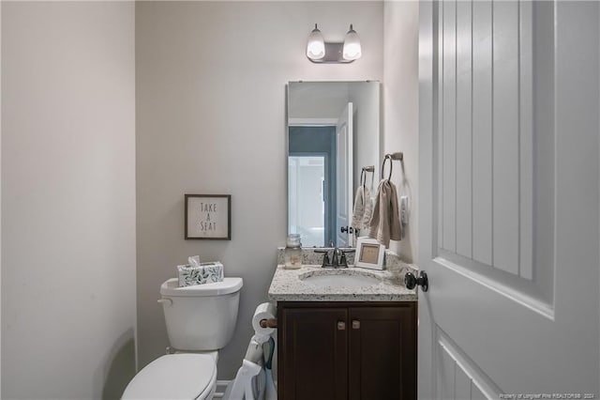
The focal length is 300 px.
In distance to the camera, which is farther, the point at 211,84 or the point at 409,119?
the point at 211,84

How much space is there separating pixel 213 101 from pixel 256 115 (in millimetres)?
283

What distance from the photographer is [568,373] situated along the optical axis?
0.45m

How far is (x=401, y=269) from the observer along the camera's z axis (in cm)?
149

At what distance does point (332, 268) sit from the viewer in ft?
5.75

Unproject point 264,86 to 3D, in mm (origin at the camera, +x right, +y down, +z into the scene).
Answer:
(-219, -705, 1882)

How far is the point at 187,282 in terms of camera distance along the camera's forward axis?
1.67 meters

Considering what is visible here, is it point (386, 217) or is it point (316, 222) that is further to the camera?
point (316, 222)

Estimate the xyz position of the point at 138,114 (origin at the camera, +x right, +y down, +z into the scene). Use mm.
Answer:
(-1010, -536, 1882)

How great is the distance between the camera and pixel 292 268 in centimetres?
175

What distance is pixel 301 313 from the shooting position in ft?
4.18

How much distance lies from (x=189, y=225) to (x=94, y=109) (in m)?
0.80

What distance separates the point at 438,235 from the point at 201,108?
5.20ft

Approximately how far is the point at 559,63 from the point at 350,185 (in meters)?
1.41

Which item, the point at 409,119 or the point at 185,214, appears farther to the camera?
the point at 185,214

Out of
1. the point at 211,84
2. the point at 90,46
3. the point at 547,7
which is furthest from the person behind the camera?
the point at 211,84

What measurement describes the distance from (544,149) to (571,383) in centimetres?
35

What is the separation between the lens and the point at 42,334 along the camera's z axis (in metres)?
1.19

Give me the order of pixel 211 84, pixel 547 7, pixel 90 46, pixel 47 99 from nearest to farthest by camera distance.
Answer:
pixel 547 7, pixel 47 99, pixel 90 46, pixel 211 84

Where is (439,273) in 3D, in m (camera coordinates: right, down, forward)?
(0.40, 0.21, 0.86)

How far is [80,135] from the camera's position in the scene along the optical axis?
1396mm

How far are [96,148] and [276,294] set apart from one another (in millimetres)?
1154

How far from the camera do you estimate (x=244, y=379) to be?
55.6 inches
